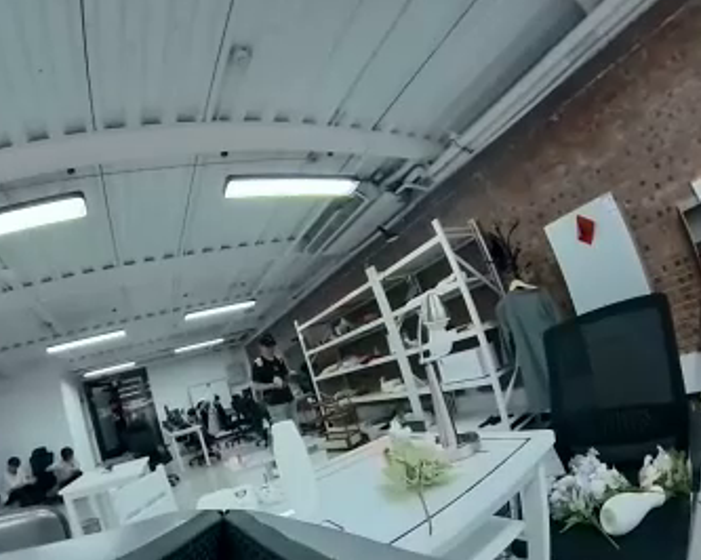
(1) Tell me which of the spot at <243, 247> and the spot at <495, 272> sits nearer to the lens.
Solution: the spot at <495, 272>
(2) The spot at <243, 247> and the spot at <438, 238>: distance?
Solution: around 2.27 meters
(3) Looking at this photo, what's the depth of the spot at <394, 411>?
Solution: around 3.96 meters
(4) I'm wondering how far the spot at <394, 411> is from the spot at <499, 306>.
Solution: around 2.01 meters
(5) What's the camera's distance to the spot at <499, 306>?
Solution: around 2.68 meters
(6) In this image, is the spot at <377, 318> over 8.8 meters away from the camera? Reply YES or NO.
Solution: NO
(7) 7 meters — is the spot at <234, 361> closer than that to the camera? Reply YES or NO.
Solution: YES
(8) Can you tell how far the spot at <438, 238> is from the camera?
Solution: around 2.88 meters
